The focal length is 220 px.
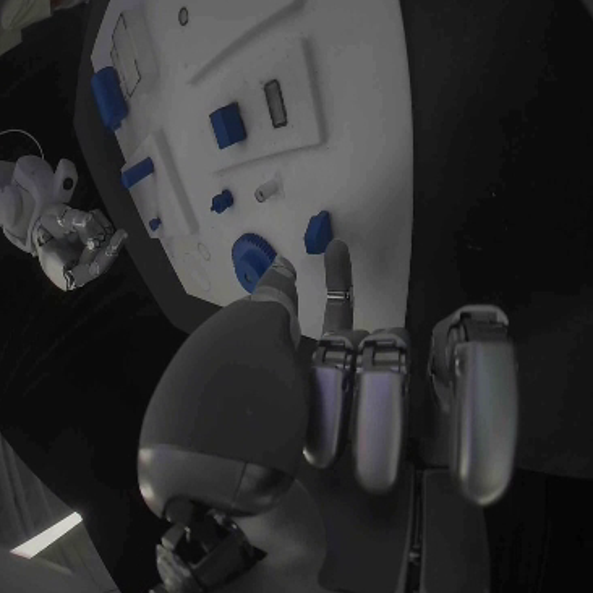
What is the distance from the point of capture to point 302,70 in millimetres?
99

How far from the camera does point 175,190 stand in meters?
0.21

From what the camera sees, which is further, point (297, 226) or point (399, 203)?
point (297, 226)

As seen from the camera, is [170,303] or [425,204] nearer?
[425,204]

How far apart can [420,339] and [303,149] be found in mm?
150

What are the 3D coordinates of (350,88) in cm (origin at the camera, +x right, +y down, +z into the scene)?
(3.0, -9.3, 10.0)

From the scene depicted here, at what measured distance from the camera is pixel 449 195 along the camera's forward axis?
0.342 ft

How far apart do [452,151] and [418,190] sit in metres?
0.03

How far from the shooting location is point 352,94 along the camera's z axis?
102mm

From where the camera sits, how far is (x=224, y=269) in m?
0.27

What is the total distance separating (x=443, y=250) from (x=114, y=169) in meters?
0.50

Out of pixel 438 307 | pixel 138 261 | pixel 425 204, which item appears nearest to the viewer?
pixel 425 204

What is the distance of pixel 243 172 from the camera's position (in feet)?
0.56

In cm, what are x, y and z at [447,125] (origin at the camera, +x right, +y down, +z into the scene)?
(7.8, -7.2, 8.5)

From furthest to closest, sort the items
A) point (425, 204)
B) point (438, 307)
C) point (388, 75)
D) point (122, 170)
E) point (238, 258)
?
point (122, 170), point (238, 258), point (438, 307), point (425, 204), point (388, 75)

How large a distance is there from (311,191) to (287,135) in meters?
0.04

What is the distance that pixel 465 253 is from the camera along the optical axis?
115mm

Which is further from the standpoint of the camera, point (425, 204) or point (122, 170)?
point (122, 170)

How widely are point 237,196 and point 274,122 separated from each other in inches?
2.99

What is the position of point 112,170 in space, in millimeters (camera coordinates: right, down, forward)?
(-355, -199, 313)

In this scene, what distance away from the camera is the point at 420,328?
0.535 feet

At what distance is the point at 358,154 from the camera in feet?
0.39

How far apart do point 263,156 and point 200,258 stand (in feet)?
0.58
